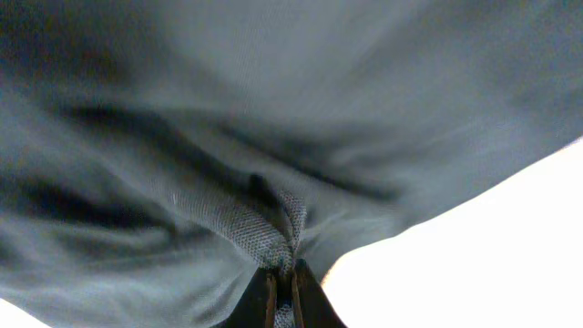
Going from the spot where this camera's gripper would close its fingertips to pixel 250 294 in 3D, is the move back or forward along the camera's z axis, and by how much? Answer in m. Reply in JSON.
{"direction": "back", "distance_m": 0.027}

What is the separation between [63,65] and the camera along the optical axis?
123 millimetres

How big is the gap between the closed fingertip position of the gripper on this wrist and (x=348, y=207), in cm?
6.1

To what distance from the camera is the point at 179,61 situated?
0.128 m

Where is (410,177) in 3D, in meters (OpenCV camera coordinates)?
(0.060, 0.007, 0.145)

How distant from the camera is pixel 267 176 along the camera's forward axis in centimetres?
14.4

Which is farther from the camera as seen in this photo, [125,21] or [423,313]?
[423,313]

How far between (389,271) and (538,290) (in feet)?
0.276

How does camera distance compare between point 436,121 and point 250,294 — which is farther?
point 436,121

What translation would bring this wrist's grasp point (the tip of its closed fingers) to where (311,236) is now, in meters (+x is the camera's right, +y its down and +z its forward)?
(0.012, 0.002, 0.055)

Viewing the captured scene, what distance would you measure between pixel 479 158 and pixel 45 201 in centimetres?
21.5

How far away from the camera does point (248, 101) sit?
137mm

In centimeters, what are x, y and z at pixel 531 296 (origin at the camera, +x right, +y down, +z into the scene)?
(13.8, 7.6, 16.7)

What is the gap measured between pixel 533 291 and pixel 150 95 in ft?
0.751

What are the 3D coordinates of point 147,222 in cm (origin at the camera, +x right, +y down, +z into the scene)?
(-7.5, 3.2, 15.6)

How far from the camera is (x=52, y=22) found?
0.116m

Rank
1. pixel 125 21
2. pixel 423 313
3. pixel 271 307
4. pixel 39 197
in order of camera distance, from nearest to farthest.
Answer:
pixel 271 307
pixel 125 21
pixel 39 197
pixel 423 313

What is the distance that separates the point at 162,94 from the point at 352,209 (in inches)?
4.15

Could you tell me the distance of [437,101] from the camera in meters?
0.130

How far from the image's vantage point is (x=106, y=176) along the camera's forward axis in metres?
0.146

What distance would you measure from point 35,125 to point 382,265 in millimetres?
186

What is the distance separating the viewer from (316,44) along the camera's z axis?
126 millimetres

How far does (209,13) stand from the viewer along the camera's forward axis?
0.118 m

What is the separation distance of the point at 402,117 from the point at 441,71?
0.024 meters

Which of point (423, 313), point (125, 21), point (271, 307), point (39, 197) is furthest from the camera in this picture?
point (423, 313)

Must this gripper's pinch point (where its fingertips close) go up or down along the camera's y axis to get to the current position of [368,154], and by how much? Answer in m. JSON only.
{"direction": "up", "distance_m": 0.039}

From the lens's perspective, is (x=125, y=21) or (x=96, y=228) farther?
(x=96, y=228)
